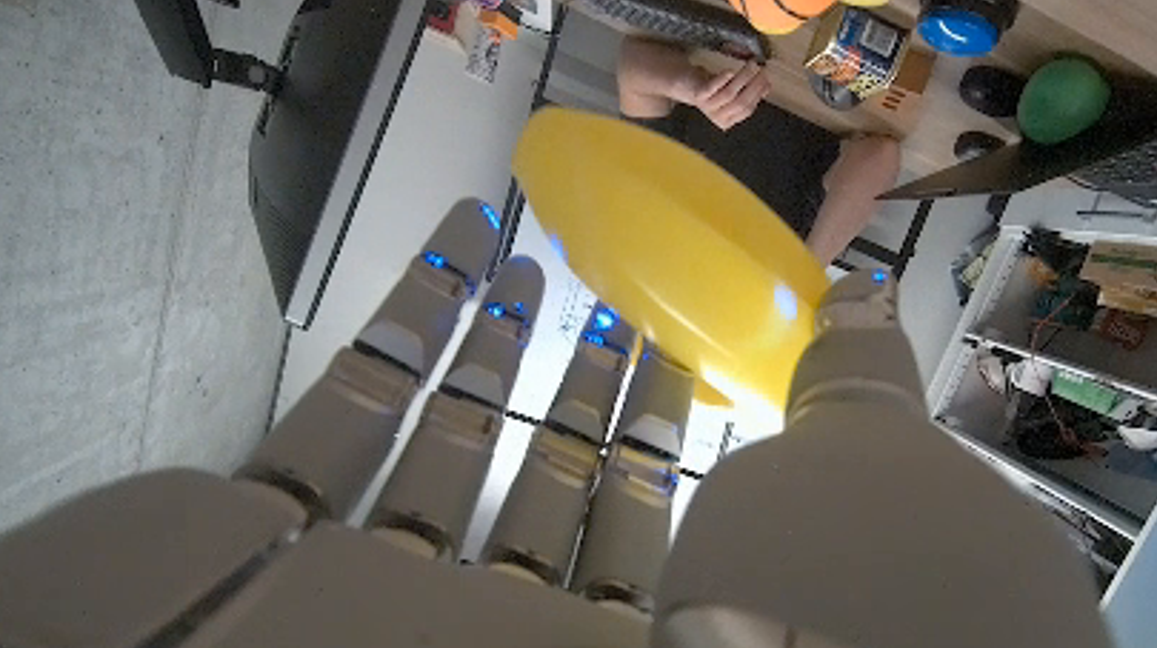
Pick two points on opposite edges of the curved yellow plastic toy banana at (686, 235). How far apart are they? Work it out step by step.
Actual span ≈ 3.6 cm
Edge pixels: (612, 309), (741, 183)
Span in the image = √((741 - 612)² + (309 - 183)²) = 180 px
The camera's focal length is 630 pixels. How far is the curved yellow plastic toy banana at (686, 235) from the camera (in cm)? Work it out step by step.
Distance from the camera = focal length × actual span / span in the image = 630 × 3.6 / 180 = 12.6 cm
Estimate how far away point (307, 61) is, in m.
0.687
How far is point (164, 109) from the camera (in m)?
1.171
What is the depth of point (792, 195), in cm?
121.1
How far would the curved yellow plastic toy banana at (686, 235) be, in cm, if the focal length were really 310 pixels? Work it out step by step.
Distance from the camera = focal length × actual span / span in the image = 310 × 3.6 / 180 = 6.2 cm
